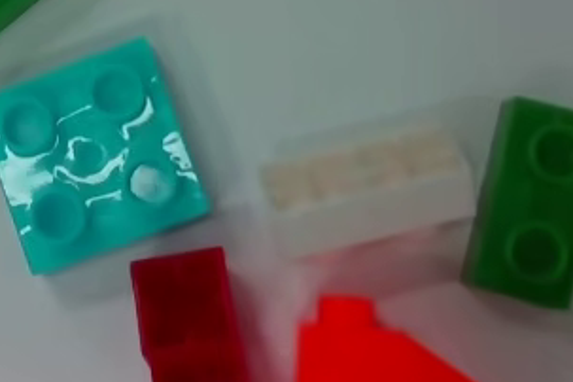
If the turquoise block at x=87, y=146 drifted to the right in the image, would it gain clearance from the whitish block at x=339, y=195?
no

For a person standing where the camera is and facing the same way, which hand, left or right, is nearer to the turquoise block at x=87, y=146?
left

